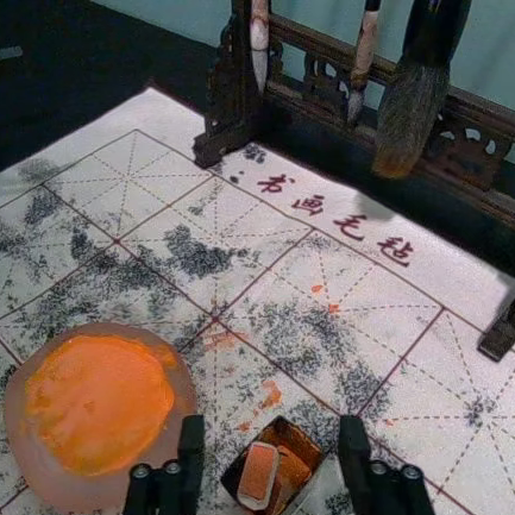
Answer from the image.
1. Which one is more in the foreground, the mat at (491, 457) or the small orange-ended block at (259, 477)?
the small orange-ended block
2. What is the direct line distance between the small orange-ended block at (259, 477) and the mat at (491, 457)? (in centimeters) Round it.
13cm
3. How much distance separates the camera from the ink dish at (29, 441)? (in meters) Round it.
0.23m
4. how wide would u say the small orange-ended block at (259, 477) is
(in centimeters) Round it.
1cm
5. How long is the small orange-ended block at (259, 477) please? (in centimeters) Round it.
2cm
